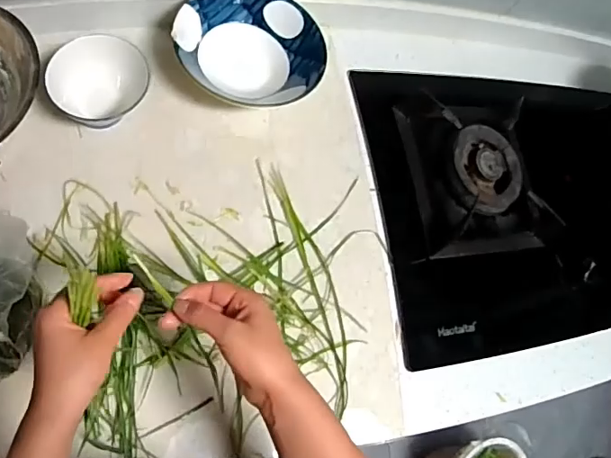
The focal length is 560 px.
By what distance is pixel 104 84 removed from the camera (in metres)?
0.66

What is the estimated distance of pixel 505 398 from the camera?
2.430 ft

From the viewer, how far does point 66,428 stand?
354 millimetres

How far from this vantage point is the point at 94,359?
0.38 meters

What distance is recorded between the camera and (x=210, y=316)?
0.44 meters

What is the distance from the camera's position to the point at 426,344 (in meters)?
0.72

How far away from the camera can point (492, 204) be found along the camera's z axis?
77.2cm

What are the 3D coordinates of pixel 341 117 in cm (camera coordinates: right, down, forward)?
(5.7, -15.7, 79.0)

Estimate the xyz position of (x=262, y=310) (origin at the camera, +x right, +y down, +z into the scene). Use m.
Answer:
(-0.035, 0.067, 0.456)

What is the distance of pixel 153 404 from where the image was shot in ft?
1.93

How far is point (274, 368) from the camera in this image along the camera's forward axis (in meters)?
0.43
